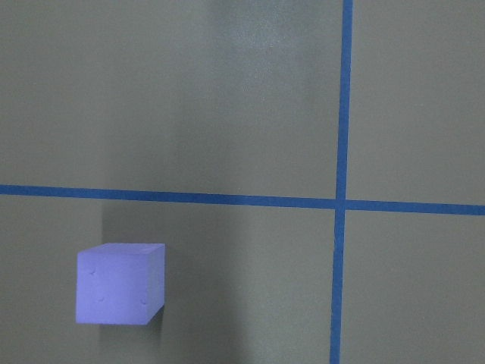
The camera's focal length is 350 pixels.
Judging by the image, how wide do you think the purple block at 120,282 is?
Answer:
My estimate is 8.2 cm.
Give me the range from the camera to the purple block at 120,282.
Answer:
29.5 cm or so.
